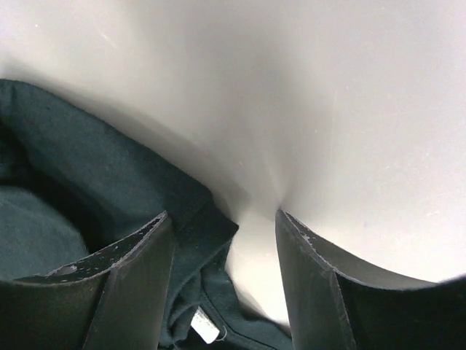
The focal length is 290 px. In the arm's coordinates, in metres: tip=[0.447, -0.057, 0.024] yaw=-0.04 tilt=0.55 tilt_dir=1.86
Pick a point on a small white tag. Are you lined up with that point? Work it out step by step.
Small white tag: at (205, 325)
Going straight down, the gripper lands at: (228, 210)
Gap right in the picture ~ -0.013 m
Gap up in the picture ~ -0.080 m
Picture right, in the arm's axes = (cos(yaw), sin(yaw)) = (cos(-0.04), sin(-0.04)) = (0.999, -0.040)
Picture up, in the arm's axes = (-sin(yaw), cos(yaw)) = (0.040, 0.999)
Move = gap right * picture right + gap up * picture up = -0.013 * (0.999, -0.040) + (-0.080) * (0.040, 0.999) = (-0.016, -0.079) m
Goal = tip + move = (0.447, -0.057) + (-0.016, -0.079) = (0.431, -0.136) m
Length of the move = sqrt((-0.016)**2 + (-0.079)**2) = 0.081 m
Lined up (within 0.02 m)? 0.081 >= 0.02, so no
